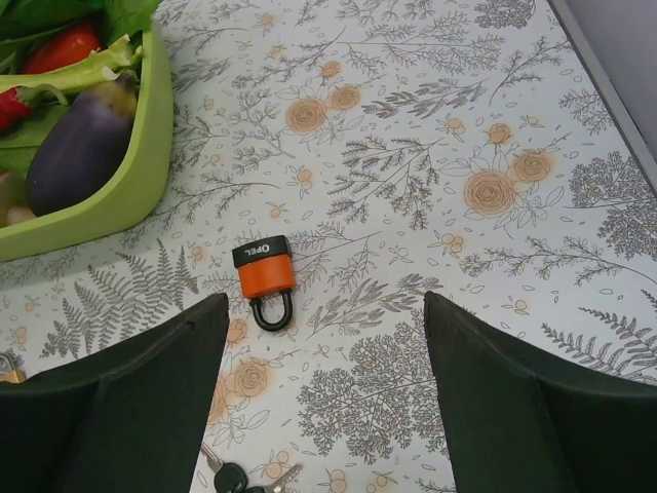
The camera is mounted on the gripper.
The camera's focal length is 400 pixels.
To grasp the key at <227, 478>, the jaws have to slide left.
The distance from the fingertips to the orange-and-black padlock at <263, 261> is 177 mm.
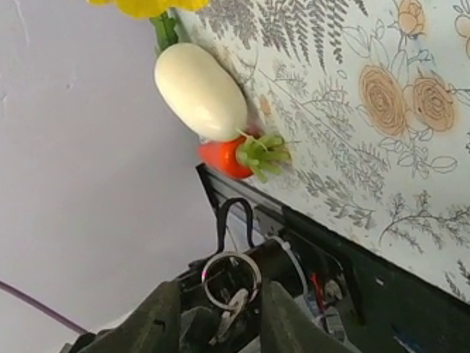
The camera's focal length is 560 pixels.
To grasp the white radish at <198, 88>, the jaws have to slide left.
